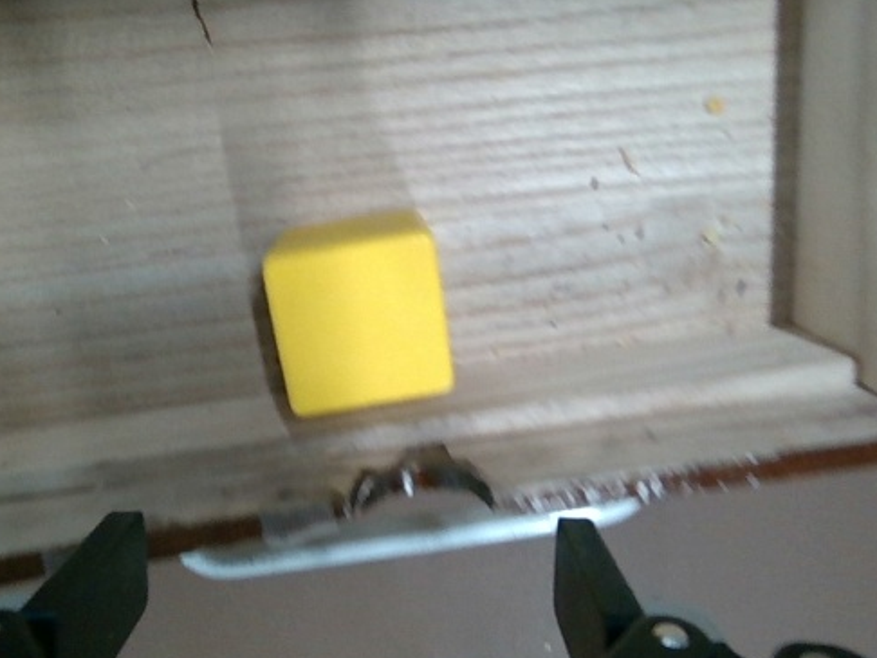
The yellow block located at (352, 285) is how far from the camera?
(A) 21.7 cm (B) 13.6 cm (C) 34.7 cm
A
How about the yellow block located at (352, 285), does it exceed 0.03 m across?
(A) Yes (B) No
A
